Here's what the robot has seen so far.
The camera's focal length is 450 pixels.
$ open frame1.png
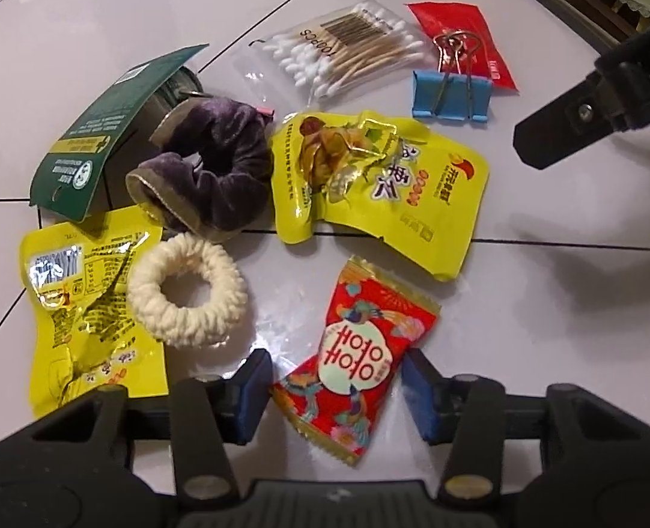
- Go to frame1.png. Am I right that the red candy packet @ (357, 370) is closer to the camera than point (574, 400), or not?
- No.
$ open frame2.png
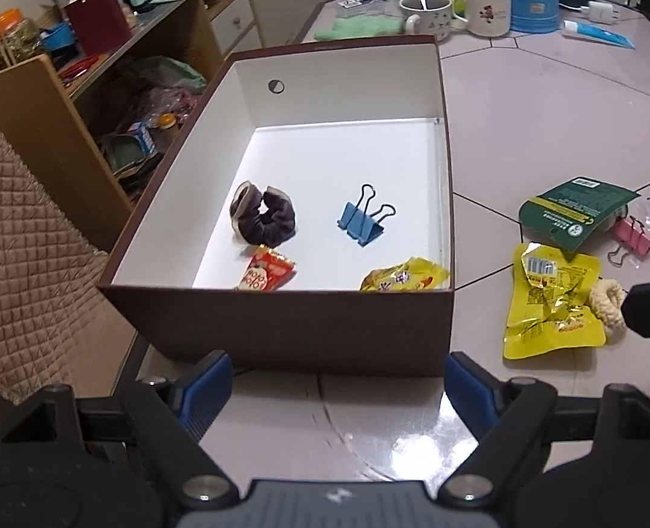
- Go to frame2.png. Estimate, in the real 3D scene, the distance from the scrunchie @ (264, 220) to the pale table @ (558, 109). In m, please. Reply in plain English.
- Measured in 3D, the distance from the scrunchie @ (264, 220) to the pale table @ (558, 109) is 0.403 m.
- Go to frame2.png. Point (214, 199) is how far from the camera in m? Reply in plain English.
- Relative to the camera, point (214, 199) sits at a depth of 0.466 m.
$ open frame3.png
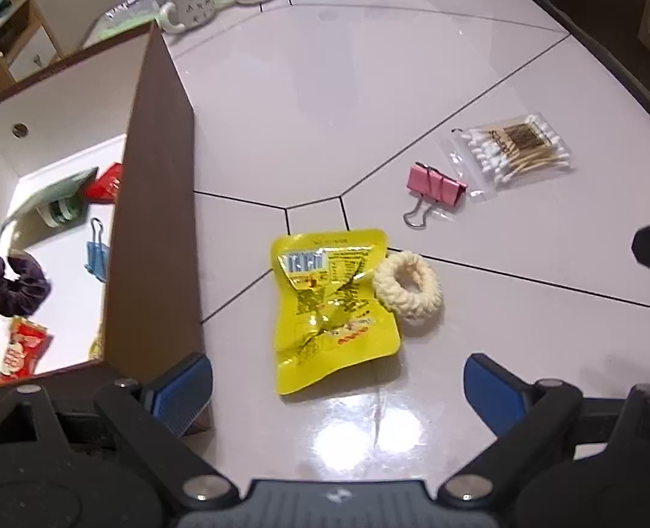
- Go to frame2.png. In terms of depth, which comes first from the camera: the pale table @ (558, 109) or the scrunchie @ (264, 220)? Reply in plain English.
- Between the pale table @ (558, 109) and the scrunchie @ (264, 220), the lens is nearest to the scrunchie.
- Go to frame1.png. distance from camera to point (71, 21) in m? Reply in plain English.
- Measured from the camera, point (71, 21) is 0.293 m away.
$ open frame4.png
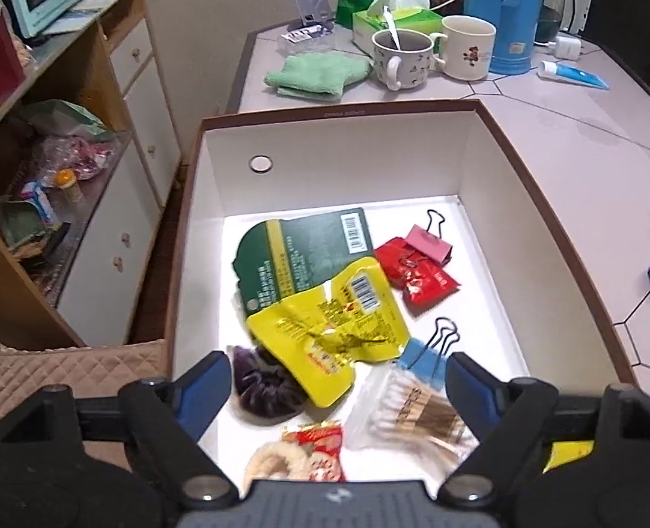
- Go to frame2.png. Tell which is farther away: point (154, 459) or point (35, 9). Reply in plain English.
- Between point (154, 459) and point (35, 9), the object deeper in the scene is point (35, 9).
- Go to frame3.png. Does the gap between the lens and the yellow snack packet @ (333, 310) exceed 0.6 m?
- No.
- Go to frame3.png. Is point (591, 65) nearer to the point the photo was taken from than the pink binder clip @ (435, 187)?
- No.
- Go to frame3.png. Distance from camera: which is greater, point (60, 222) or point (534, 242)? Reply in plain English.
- Of point (60, 222) and point (534, 242), the one with the larger depth is point (60, 222).
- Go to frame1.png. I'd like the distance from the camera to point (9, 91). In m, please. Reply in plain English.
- From the lens, point (9, 91) is about 0.260 m away.
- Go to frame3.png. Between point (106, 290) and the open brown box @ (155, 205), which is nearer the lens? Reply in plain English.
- Comparing the open brown box @ (155, 205) and point (106, 290), the smaller distance from the camera belongs to point (106, 290).
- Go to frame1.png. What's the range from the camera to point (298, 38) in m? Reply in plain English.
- From the lens, point (298, 38) is about 0.234 m away.
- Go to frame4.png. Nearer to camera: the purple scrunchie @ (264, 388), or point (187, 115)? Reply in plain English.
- Comparing the purple scrunchie @ (264, 388) and point (187, 115), the smaller distance from the camera belongs to the purple scrunchie @ (264, 388).
